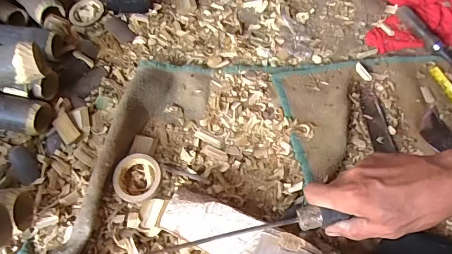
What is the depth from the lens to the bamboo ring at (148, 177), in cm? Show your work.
Opposite edges: (136, 153), (136, 203)
True size parallel to the image plane ≈ 7.8 cm
Size in pixels = 203 − 153 = 50 px
Focal length ≈ 350 px
Depth = focal length × true size ÷ size in pixels = 350 × 7.8 ÷ 50 = 54.6 cm
